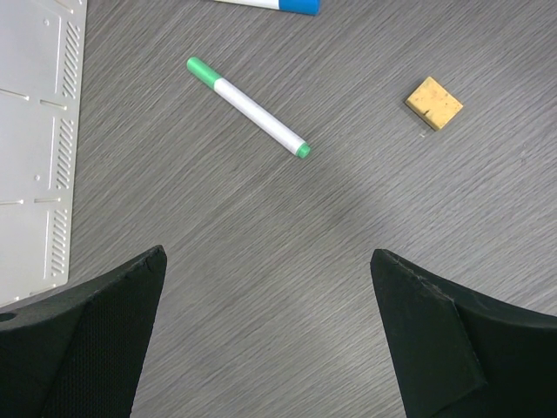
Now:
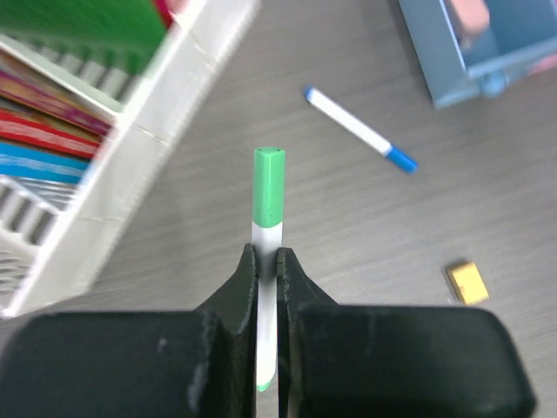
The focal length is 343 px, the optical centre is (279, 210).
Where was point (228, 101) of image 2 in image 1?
[106, 39]
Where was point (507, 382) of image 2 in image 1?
on the gripper
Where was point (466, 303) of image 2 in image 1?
[440, 127]
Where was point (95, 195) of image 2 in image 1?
out of view
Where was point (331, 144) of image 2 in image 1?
[221, 28]
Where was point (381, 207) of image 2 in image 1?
[301, 68]
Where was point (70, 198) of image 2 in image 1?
out of view
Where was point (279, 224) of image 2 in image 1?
moved
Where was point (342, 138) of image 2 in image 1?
[230, 16]
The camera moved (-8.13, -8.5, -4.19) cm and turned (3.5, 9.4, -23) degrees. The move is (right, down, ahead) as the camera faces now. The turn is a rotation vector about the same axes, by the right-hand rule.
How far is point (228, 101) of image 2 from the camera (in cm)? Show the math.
Same point in image 1: (106, 39)
Lens distortion: small
Without the rotation = (106, 39) rotated by (-3.5, -9.4, 23) degrees = (122, -16)
Disparity in y = -16 − 101 = -117 px
Pixels from centre = -16 − 210 = -226 px
Depth = (focal length × move down − pixels from centre × move ahead) ÷ disparity = (343 × (-8.5) − (-226) × (-4.19)) ÷ (-117) = (-2915.5 − 946.94) ÷ (-117) = -3862.44 ÷ (-117) = 33.0 cm
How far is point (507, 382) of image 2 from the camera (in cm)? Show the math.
Same point in image 1: it moves with the camera, so can't triangulate
Depth by eye ≈ 3.0 cm
